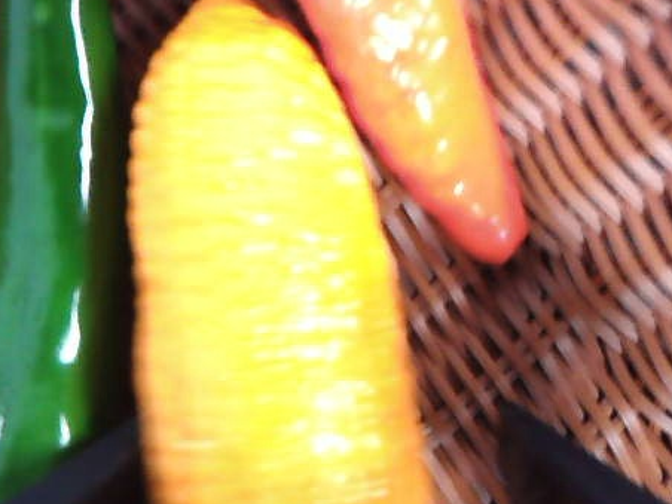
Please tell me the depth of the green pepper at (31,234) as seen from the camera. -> I'd estimate 4.7 inches.
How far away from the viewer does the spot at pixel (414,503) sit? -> 3.9 inches or so.
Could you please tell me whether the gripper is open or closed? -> The gripper appears to be open, with its two dark fingers apart at the bottom corners.
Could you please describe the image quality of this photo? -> The photo is rather blurry and brightly lit, with overexposed highlights on the shiny surfaces.
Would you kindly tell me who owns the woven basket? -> I'm sorry, but I can't tell who owns the basket from this photo.
